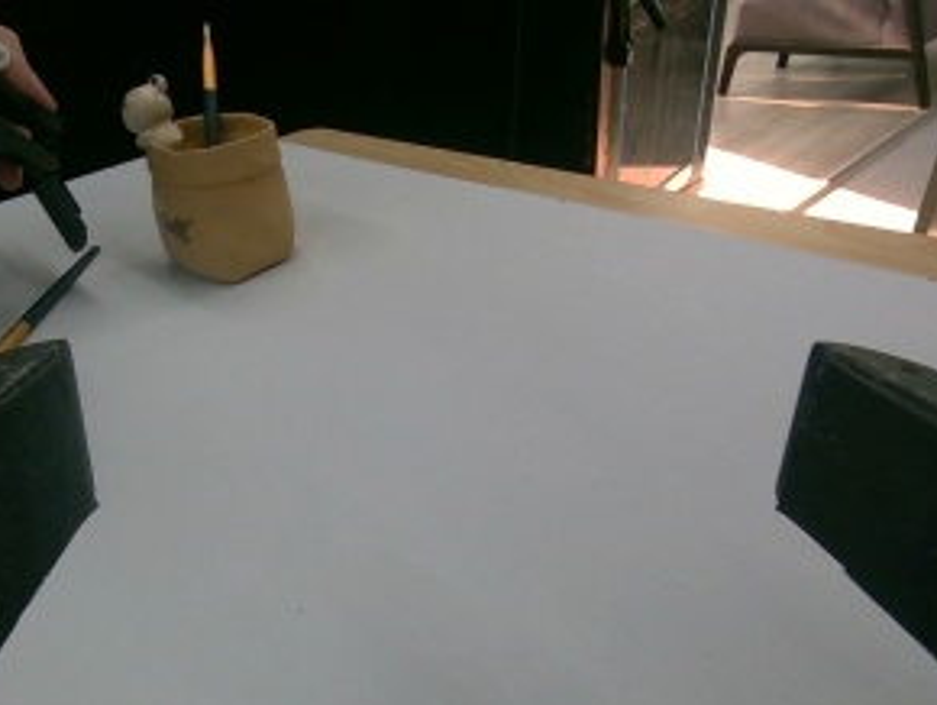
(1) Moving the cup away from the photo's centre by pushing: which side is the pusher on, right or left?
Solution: right
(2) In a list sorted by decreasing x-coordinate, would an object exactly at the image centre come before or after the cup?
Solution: before
